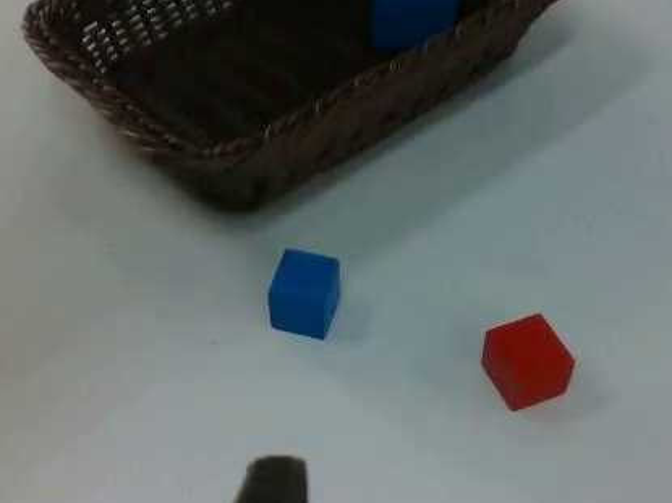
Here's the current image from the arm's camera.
Operator: Under 80 centimeters from the camera, point (211, 426)?
(a) No (b) Yes
Robot: b
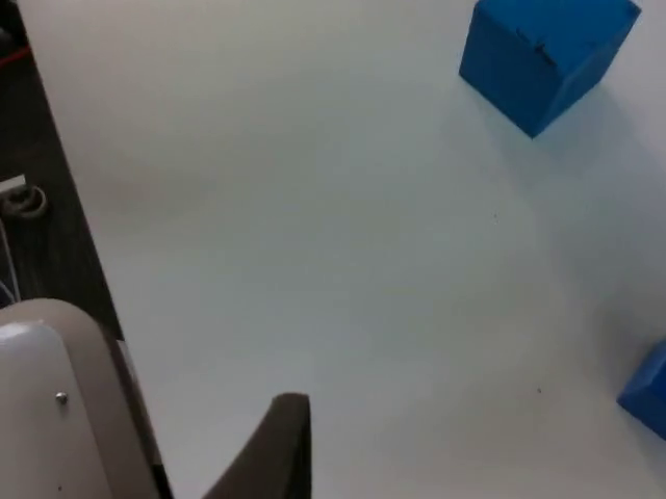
Operator: Under 60 centimeters from the camera, point (221, 163)?
(a) No (b) Yes
Robot: b
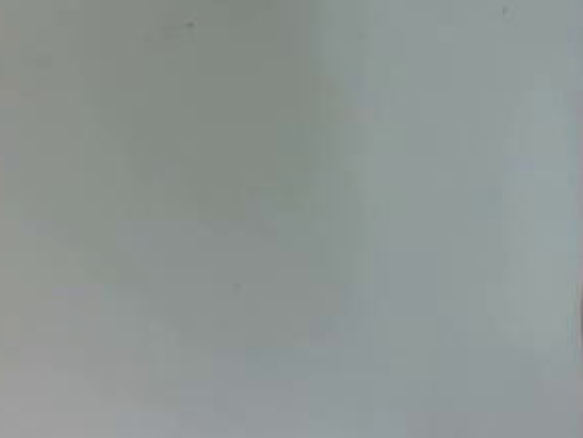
Operator: Under 80 centimeters from the camera, point (531, 149)?
(a) No (b) Yes
Robot: b
